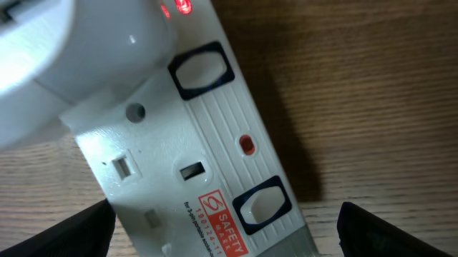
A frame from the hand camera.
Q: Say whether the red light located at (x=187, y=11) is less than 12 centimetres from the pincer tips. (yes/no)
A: yes
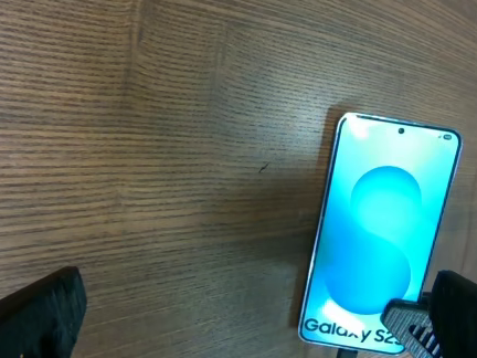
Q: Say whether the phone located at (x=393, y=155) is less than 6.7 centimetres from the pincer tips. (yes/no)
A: no
